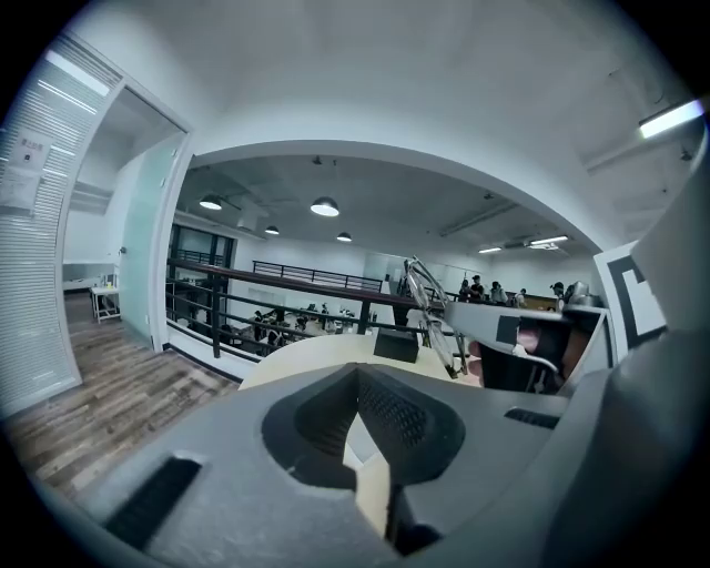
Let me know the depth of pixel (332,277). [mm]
about 6957 millimeters
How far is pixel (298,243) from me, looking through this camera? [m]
about 6.65 meters
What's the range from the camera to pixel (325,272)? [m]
about 6.82 meters
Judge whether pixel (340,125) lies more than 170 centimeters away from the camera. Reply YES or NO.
NO
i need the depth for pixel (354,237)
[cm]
about 648 centimeters
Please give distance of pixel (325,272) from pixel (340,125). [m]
about 5.91 meters
